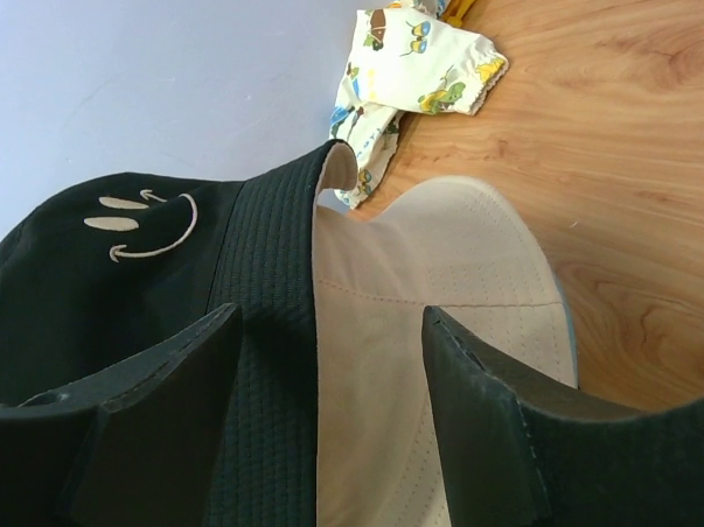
<question>Checking: how far is the surface at [368, 33] from my camera right now?
(a) 136cm
(b) 64cm
(c) 613cm
(d) 289cm</question>
<answer>(b)</answer>
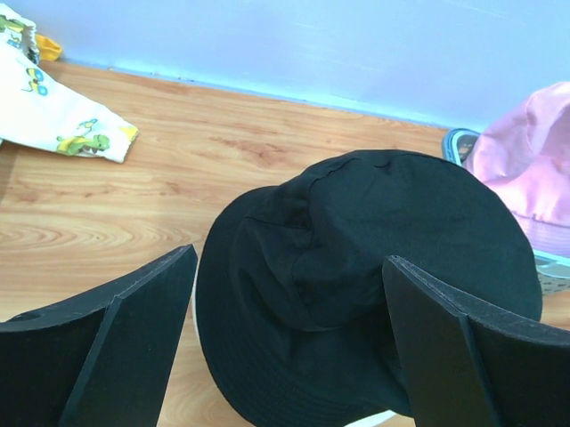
<question>Checking: how far is the surface at [69, 59] from my camera right now?
(a) 112cm
(b) 61cm
(c) 34cm
(d) 203cm</question>
<answer>(b)</answer>
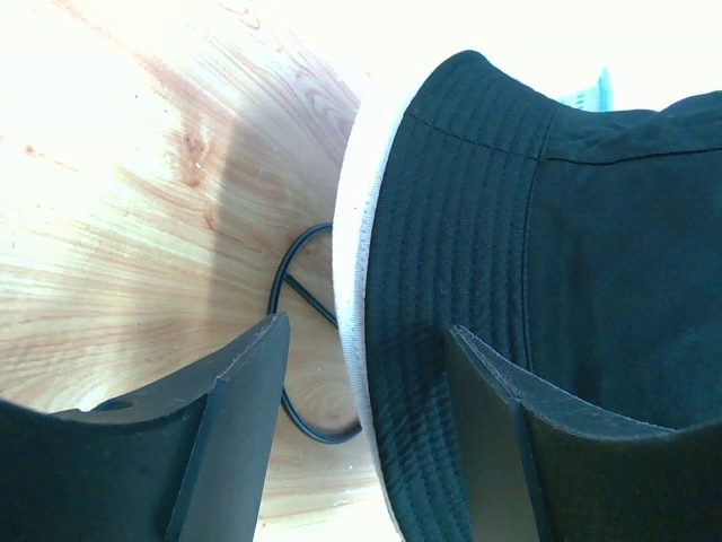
<question>Checking: how far is the surface at [291, 305] from my camera right now?
(a) 17cm
(b) 12cm
(c) 26cm</question>
<answer>(c)</answer>
